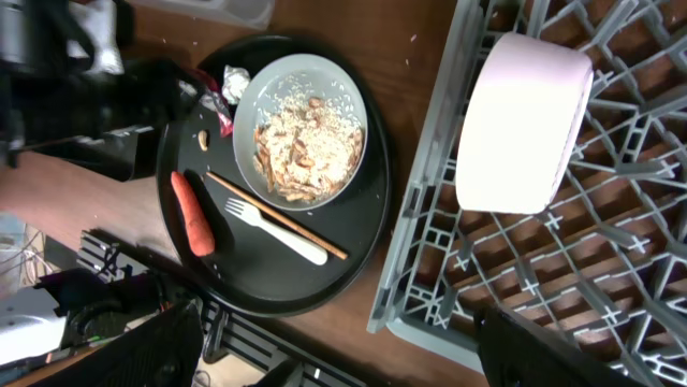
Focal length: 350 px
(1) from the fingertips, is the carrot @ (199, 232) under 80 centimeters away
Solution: Yes
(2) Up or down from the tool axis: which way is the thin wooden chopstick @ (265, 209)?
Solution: Down
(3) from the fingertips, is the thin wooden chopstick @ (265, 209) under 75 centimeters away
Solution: Yes
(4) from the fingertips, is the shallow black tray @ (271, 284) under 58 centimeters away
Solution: Yes
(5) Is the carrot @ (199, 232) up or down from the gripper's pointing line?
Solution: Down
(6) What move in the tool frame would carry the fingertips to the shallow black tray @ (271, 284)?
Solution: 9.6 centimeters to the left, then 23.5 centimeters down, then 30.3 centimeters forward
